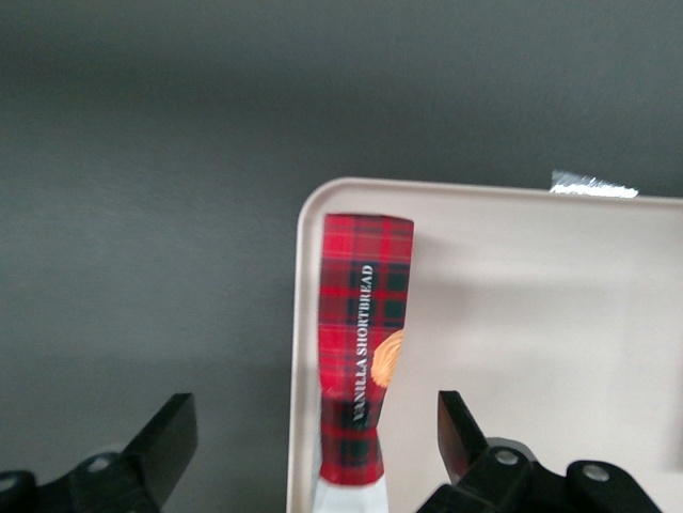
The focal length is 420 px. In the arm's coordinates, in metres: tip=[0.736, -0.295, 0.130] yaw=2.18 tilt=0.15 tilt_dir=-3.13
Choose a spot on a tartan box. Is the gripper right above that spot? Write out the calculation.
Tartan box: at (366, 342)
Where the gripper would land: (313, 377)
Offset right in the picture ≈ 0.023 m
Offset up in the picture ≈ 0.017 m
Picture right, in the arm's axes = (cos(yaw), sin(yaw)) = (cos(2.18), sin(2.18)) = (-0.572, 0.820)
Picture up, in the arm's axes = (-sin(yaw), cos(yaw)) = (-0.820, -0.572)
Move = offset right * picture right + offset up * picture up = 0.023 * (-0.572, 0.820) + 0.017 * (-0.820, -0.572) = (-0.027, 0.009) m
Target = tip + move = (0.736, -0.295) + (-0.027, 0.009) = (0.709, -0.286) m
Length of the move = sqrt((-0.027)^2 + 0.009^2) = 0.028 m
Lined up (within 0.02 m)? 0.028 >= 0.02, so no
